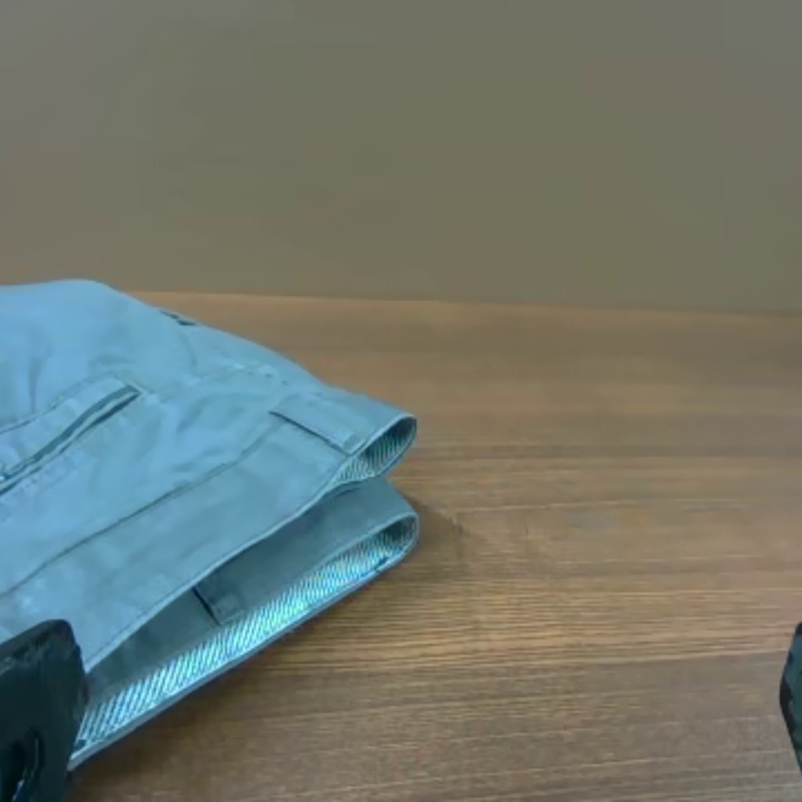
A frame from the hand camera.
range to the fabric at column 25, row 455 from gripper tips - 25 centimetres
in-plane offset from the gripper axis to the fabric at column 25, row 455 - 17 centimetres left and 7 centimetres down
